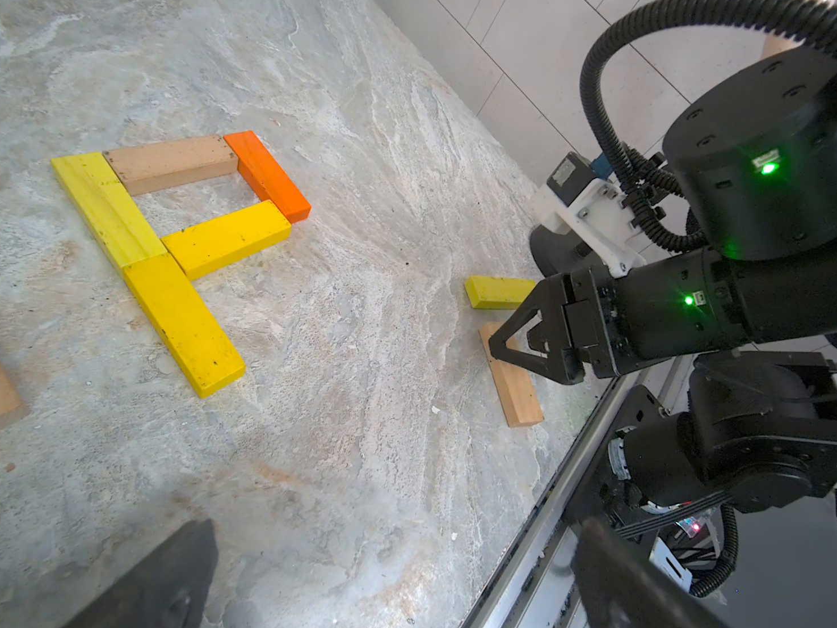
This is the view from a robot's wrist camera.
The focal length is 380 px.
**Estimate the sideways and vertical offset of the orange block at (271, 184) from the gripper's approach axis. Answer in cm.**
Aligning the claw with the orange block at (271, 184) in gripper coordinates takes 10.3 centimeters to the left and 3.6 centimeters up.

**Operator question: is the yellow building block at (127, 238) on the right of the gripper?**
No.

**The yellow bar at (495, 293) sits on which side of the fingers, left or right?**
Right, no doubt.

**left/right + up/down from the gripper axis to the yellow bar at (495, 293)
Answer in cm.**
The sideways and vertical offset from the gripper's axis to the yellow bar at (495, 293) is 10.1 centimeters to the right and 6.6 centimeters down.

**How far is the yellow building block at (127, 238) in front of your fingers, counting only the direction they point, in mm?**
The yellow building block at (127, 238) is 177 millimeters ahead.

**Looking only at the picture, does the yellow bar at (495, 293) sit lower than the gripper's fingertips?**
No.

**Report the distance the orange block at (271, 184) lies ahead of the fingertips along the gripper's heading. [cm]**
Close to 26.9 centimeters.

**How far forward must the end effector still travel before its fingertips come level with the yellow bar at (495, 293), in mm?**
287 millimeters.

